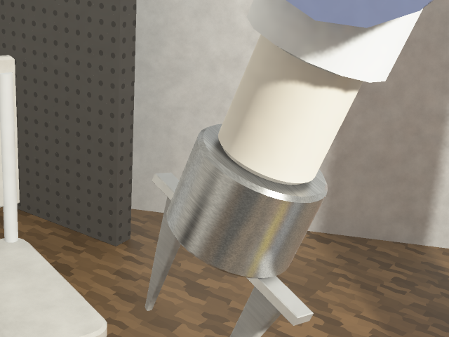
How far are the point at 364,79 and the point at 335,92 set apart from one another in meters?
0.016

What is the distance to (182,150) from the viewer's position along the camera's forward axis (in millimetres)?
2727

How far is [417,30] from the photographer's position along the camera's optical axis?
2454 mm

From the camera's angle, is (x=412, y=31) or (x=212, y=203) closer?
(x=212, y=203)

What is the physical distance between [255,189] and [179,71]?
2.311 metres

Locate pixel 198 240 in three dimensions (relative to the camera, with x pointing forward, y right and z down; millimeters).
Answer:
(366, -13, 36)

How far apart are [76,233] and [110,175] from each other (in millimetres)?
299

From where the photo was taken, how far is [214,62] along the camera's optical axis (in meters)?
2.594

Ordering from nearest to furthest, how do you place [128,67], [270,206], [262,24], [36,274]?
1. [262,24]
2. [270,206]
3. [36,274]
4. [128,67]

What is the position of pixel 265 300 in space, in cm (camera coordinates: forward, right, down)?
(37.8, 2.1, 6.8)

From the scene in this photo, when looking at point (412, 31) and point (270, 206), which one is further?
point (412, 31)

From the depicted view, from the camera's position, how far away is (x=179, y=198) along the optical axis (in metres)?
0.377

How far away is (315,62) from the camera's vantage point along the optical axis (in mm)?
319

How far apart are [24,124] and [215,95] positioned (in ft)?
2.263

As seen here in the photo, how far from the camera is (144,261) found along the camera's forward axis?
2453 millimetres

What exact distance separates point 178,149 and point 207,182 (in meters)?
2.377

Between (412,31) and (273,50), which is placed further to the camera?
(412,31)

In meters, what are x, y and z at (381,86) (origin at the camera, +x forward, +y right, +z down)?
(2.536, 0.543, -0.285)

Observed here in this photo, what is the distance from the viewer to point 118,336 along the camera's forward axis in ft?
6.687

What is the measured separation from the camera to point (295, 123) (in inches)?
13.44

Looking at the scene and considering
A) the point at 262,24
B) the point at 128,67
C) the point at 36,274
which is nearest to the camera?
the point at 262,24

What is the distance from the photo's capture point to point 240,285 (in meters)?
2.349

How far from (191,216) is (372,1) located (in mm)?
141
